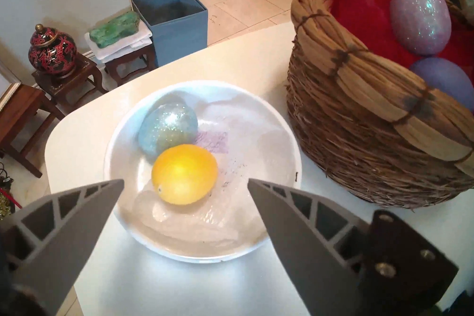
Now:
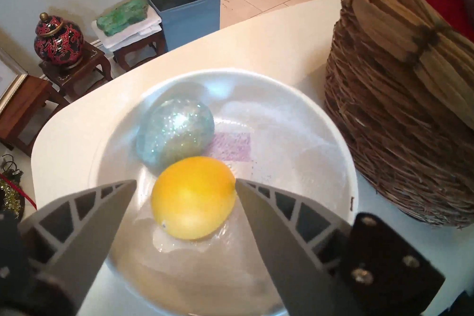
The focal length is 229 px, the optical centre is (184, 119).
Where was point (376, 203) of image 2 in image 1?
[326, 185]
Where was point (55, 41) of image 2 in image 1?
[49, 51]
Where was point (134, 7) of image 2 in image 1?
[126, 21]
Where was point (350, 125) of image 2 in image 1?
[302, 123]
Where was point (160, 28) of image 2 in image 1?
[150, 42]
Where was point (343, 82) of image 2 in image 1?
[295, 92]
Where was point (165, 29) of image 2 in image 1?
[155, 43]
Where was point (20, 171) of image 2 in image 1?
[10, 179]
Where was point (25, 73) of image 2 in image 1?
[18, 82]
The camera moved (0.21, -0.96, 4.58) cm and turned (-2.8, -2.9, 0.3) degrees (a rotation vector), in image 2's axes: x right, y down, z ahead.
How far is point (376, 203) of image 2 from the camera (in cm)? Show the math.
Same point in image 1: (326, 185)
Lens distortion: too large to triangulate
Estimated depth ≈ 14.3 cm
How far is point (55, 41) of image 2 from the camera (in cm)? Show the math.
Same point in image 1: (49, 51)
Lens distortion: too large to triangulate
Estimated depth ≈ 87.4 cm
